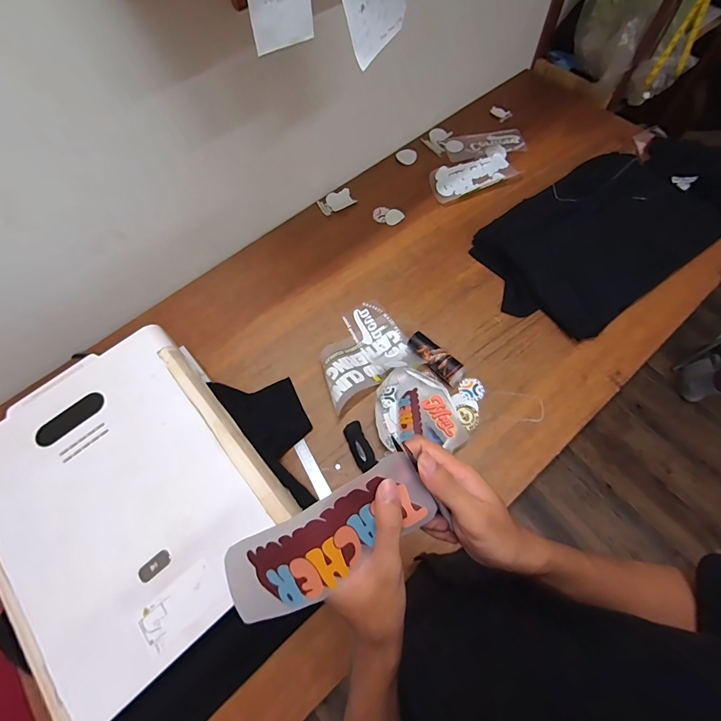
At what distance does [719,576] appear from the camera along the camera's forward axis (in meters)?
0.314

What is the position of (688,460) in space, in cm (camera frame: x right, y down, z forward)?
(133.8, 40.9, 151.1)

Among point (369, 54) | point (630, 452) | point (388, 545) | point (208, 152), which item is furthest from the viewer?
point (630, 452)

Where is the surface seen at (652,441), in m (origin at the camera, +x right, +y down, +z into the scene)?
(1.223, 0.340, 1.553)

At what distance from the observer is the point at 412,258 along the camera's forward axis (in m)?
0.978

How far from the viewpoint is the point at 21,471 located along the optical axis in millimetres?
611

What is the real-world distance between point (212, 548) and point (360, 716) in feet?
1.216

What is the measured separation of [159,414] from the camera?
2.156 feet

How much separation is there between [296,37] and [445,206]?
678mm

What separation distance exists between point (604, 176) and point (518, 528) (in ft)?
3.461

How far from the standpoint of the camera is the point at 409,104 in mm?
1242

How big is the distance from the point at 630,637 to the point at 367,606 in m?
0.274

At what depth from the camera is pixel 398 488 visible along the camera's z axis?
0.286m

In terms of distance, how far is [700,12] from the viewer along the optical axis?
0.924 metres

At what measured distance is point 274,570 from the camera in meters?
0.269

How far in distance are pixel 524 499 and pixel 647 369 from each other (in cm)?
81.2

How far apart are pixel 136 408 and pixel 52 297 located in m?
0.470

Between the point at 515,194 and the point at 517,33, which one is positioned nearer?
the point at 515,194

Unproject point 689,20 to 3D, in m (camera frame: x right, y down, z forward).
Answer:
(0.840, -0.868, 0.945)

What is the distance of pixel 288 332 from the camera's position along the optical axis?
91.0 cm

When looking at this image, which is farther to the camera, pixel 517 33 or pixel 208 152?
pixel 517 33

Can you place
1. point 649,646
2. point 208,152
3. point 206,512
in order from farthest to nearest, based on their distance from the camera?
point 208,152 > point 206,512 > point 649,646
